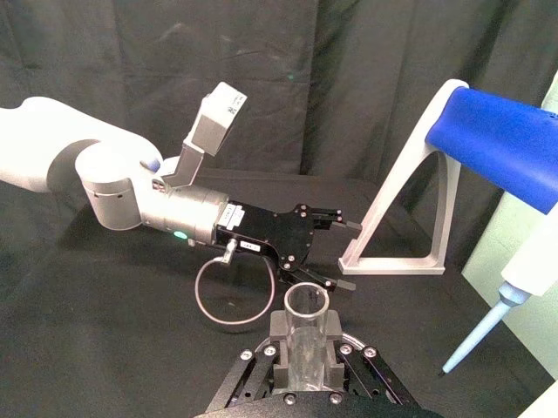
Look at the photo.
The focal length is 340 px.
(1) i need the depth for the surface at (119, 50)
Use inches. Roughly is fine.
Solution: 27 inches or so.
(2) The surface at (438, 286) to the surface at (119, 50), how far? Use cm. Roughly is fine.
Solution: Looks like 72 centimeters.
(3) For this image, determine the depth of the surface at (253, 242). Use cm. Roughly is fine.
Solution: It's about 35 centimeters away.
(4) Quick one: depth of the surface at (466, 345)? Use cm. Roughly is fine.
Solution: It's 28 centimeters away.
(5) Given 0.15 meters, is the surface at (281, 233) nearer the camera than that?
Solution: No
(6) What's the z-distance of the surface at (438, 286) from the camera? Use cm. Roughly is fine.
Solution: 51 centimeters.
